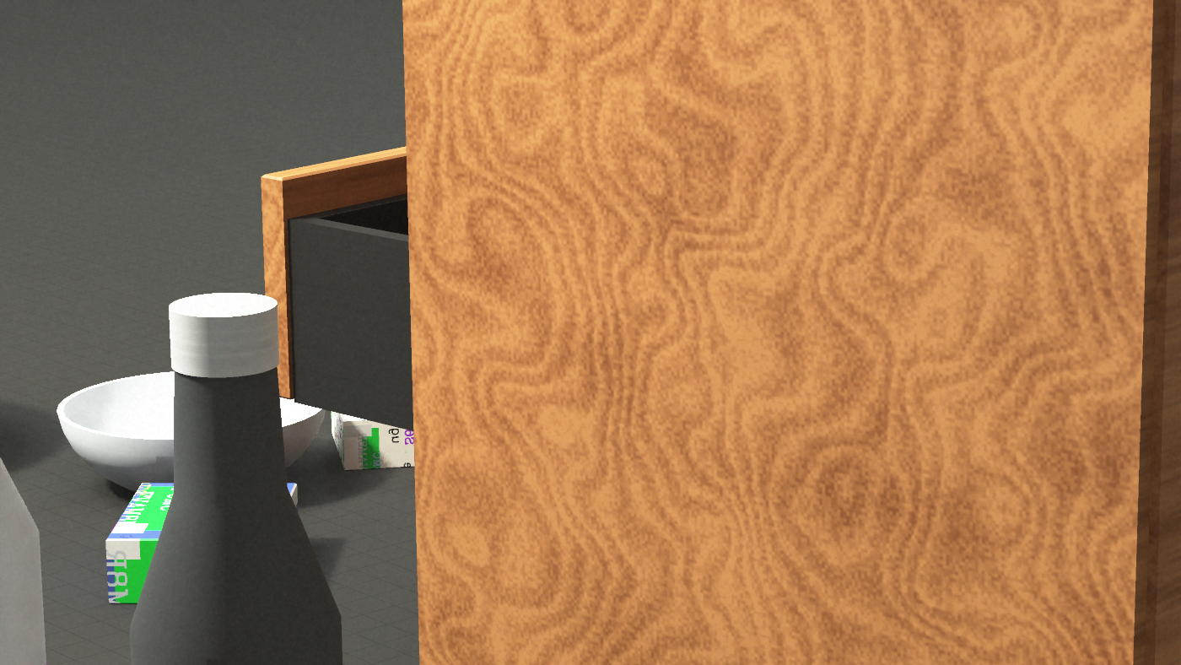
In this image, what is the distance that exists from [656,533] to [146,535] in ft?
1.135

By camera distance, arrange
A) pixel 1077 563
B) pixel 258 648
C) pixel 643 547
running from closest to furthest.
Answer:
1. pixel 258 648
2. pixel 1077 563
3. pixel 643 547

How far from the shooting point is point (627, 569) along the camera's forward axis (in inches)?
42.93

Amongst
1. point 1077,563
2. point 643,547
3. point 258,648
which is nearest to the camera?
point 258,648

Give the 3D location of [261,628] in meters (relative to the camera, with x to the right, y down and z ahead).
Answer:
(-0.091, 0.082, 0.877)

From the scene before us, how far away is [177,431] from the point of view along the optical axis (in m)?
0.883

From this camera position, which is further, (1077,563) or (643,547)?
(643,547)

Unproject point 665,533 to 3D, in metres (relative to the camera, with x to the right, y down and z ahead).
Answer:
(0.026, 0.068, 1.075)

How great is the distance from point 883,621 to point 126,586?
17.46 inches

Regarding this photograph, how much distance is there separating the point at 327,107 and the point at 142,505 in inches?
47.54

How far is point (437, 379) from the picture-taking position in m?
1.137

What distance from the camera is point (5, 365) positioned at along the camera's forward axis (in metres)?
1.759

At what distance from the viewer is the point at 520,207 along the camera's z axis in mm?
1093

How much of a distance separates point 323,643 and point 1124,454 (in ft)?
0.803

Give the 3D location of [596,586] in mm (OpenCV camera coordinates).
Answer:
(2, 88, 1102)

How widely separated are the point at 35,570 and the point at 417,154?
0.337 m

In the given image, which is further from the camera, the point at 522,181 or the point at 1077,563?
the point at 522,181

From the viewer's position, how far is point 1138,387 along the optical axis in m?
0.935

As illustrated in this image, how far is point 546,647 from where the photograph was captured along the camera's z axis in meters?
1.125

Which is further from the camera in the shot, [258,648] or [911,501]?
[911,501]

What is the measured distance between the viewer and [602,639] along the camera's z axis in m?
1.105

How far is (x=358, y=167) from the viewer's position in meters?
1.232

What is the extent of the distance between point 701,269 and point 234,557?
22.8 cm
